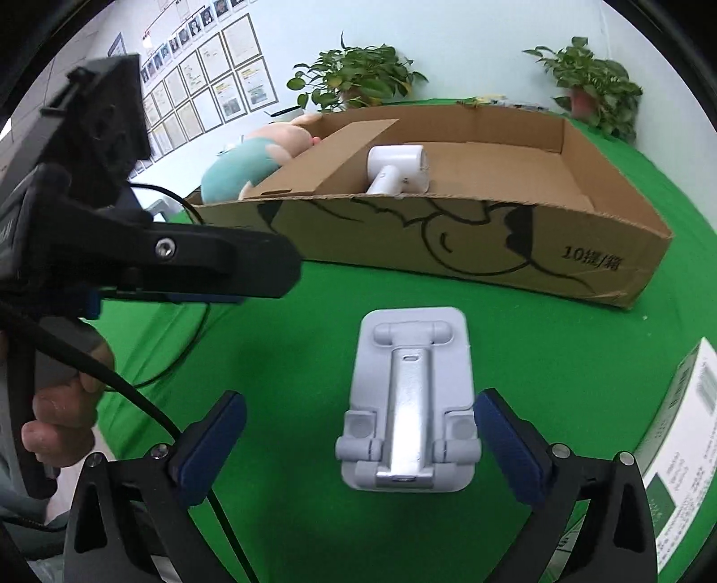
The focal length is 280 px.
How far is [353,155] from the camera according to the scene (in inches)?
10.09

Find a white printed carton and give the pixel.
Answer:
(681, 425)

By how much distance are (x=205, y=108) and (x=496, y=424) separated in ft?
7.684

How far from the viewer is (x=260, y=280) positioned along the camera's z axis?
0.318 feet

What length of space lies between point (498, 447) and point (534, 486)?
27 mm

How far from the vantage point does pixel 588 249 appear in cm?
13.4

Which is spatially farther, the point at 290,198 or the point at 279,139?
the point at 279,139

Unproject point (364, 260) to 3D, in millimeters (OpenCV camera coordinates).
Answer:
(4, -43, 233)

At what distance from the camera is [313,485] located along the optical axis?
0.433ft

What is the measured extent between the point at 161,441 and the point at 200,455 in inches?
6.32

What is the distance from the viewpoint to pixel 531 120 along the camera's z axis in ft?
1.057

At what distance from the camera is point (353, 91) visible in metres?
0.833

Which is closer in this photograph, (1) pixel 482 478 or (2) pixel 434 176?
(1) pixel 482 478

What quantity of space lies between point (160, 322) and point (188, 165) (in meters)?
2.455

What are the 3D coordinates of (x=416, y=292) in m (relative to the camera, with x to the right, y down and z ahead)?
(0.044, -0.015, 0.210)

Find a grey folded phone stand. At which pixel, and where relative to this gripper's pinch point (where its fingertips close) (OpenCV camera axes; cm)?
[410, 403], offset (2.6, 1.2, 1.0)

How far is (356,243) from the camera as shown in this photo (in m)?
0.220

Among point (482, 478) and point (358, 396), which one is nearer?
point (482, 478)

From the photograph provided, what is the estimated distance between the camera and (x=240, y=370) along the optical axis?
0.636 ft

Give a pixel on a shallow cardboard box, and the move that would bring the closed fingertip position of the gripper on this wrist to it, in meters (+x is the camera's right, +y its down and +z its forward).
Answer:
(448, 250), offset (0.064, -0.081, 0.061)
